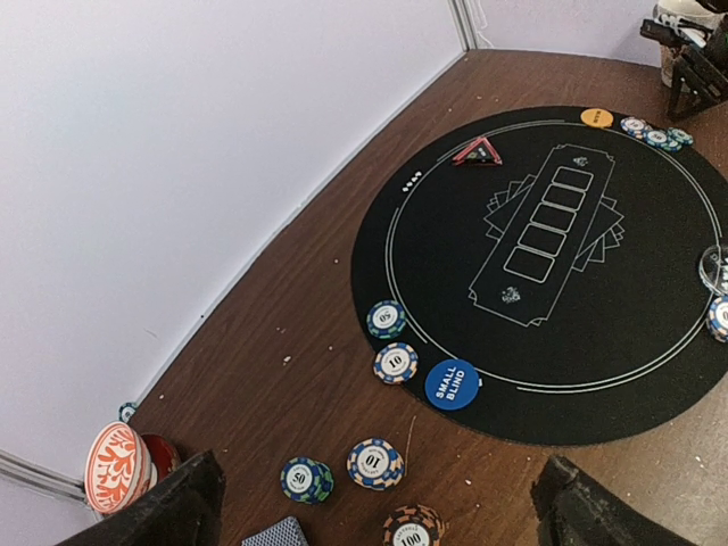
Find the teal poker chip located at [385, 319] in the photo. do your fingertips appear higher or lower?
lower
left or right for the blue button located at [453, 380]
right
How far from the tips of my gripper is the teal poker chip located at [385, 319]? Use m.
about 0.293 m
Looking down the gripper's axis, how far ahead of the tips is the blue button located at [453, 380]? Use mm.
about 201 mm
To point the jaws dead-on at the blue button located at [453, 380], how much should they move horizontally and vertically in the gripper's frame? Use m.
right 0.066 m / down 0.125 m
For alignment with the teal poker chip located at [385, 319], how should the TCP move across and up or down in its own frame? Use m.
right 0.007 m / down 0.104 m
